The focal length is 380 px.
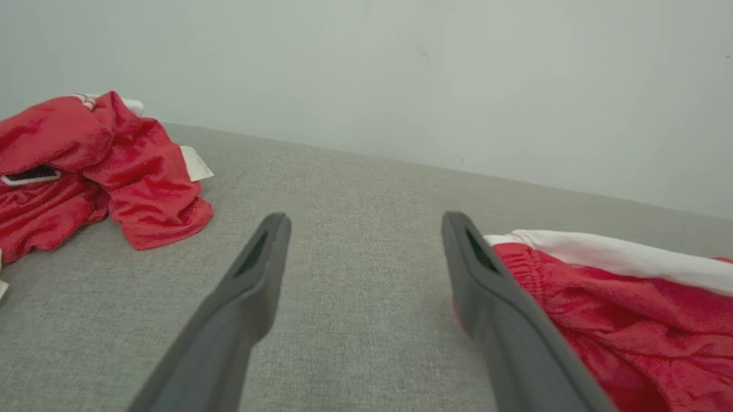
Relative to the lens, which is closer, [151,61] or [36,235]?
[36,235]

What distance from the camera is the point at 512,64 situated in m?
0.630

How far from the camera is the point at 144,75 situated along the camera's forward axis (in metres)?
0.594

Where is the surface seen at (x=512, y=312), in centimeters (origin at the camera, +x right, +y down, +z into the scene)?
(2.6, 1.9, 7.3)

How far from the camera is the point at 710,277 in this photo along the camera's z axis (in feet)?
0.582

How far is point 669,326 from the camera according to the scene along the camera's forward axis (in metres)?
0.185

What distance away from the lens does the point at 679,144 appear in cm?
74.3

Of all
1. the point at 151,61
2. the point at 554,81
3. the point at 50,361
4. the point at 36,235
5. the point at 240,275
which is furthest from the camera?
the point at 554,81

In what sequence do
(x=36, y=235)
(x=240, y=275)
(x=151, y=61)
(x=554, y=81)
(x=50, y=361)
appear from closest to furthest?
(x=240, y=275) → (x=50, y=361) → (x=36, y=235) → (x=151, y=61) → (x=554, y=81)

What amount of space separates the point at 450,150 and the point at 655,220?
1.130ft

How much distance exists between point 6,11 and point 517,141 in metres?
0.869

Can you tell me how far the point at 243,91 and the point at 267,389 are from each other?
1.784ft

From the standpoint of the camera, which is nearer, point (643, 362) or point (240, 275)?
point (240, 275)

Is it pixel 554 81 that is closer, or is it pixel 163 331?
pixel 163 331

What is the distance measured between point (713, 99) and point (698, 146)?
98 millimetres

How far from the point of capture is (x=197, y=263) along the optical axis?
232 mm

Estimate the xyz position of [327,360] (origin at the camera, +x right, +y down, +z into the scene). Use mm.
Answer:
(-20, 76, 198)

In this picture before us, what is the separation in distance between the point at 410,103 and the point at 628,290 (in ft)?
1.730

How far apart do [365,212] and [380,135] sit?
0.399 meters

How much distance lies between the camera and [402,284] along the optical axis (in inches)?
9.81

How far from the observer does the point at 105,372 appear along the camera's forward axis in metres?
0.172

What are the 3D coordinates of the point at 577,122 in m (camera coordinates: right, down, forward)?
(0.385, -0.153, 0.701)

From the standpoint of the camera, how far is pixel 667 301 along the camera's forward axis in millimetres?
181
